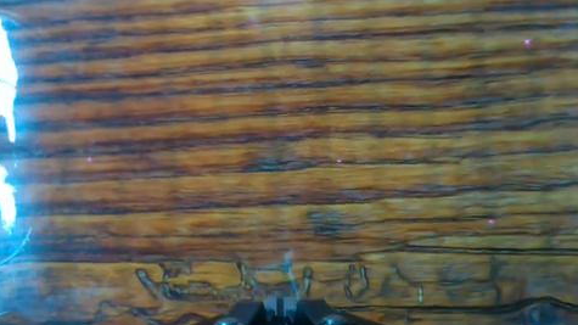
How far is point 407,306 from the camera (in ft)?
1.366

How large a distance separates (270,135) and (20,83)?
197mm

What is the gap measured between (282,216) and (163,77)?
14.0 centimetres

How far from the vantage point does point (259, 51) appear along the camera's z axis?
0.419 meters

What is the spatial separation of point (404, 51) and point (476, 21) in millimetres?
58

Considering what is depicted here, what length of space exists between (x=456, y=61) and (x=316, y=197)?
148mm

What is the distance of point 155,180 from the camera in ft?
1.385

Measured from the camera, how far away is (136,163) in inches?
16.62

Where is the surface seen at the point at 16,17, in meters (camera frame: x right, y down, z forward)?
(-0.209, -0.111, 0.424)

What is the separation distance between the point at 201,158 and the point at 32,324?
18.0 cm

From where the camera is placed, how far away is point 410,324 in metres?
0.416

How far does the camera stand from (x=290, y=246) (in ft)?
1.376

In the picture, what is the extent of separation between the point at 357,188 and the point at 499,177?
0.107 m

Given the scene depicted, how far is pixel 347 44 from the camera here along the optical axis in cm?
41.7

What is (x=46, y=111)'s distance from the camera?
0.423 meters

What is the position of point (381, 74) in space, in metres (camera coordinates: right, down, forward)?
(0.070, -0.067, 0.416)

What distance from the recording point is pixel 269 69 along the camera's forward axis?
41.9cm

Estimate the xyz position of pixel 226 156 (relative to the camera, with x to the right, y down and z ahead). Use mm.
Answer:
(-48, -5, 420)
